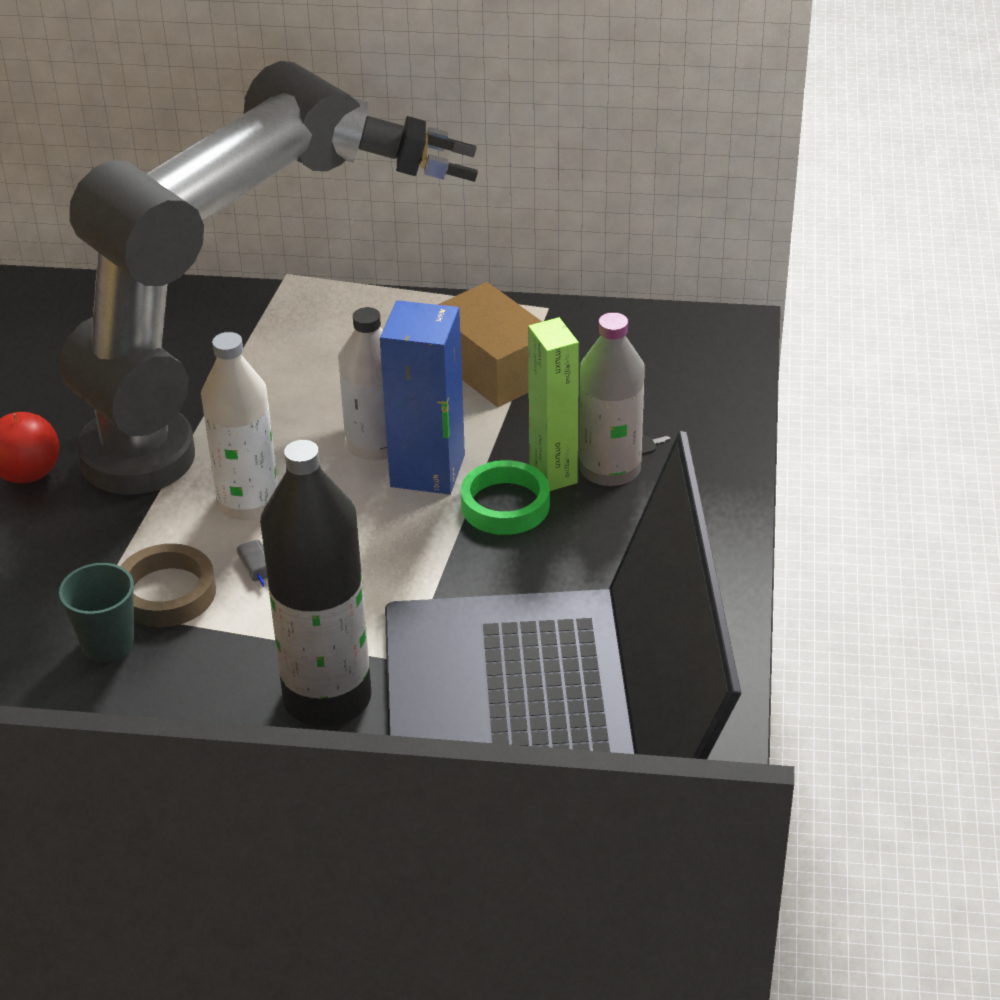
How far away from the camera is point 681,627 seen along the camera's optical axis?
184.7cm

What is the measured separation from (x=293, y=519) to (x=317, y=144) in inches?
27.17

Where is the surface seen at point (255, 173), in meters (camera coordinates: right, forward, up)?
(-0.270, 2.237, 0.361)

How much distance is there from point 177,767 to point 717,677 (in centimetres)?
46.7

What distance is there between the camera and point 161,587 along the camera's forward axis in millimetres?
2119

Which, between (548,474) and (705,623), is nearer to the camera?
(705,623)

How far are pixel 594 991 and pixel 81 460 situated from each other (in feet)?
2.733

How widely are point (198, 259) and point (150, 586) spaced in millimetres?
697

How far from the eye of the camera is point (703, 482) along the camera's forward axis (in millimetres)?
2233

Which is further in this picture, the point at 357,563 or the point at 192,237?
the point at 192,237

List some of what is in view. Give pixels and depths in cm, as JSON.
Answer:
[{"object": "cup", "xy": [100, 609], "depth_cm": 205.9}]

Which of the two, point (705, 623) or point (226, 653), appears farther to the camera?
point (226, 653)

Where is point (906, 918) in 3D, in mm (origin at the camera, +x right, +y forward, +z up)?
(528, 2625, -543)

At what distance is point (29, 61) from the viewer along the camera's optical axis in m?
2.517

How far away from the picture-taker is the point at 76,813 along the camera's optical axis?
1.776 meters

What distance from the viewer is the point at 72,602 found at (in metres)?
2.028

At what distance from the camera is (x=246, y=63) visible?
2482 mm

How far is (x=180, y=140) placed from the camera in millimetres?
2566
